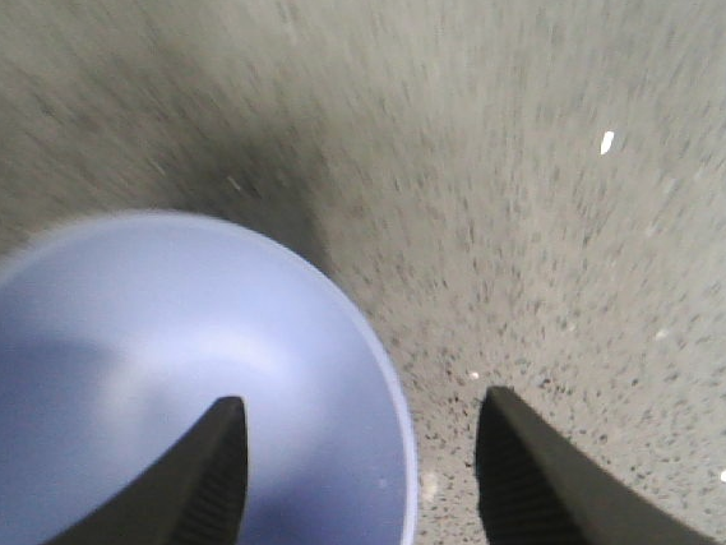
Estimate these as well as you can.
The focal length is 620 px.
Q: Which of the two, the spot at pixel (119, 540) or the spot at pixel (366, 375), is further from the camera? Answer in a sentence.
A: Of the spot at pixel (119, 540) and the spot at pixel (366, 375), the more distant from the viewpoint is the spot at pixel (366, 375).
Q: In terms of depth, which comes first from the camera: the spot at pixel (106, 75) or the spot at pixel (375, 489)? Answer in a sentence.
A: Of the spot at pixel (106, 75) and the spot at pixel (375, 489), the one in front from the camera's view is the spot at pixel (375, 489).
Q: I'd like the distance from the camera to the spot at pixel (711, 525). Answer in a sentence.
A: From the viewpoint of this photo, the spot at pixel (711, 525) is 238 mm away.
Q: Give me the range from the camera to the spot at pixel (193, 82). Answer in a sentence.
A: In this image, the depth of the spot at pixel (193, 82) is roughly 272 mm.
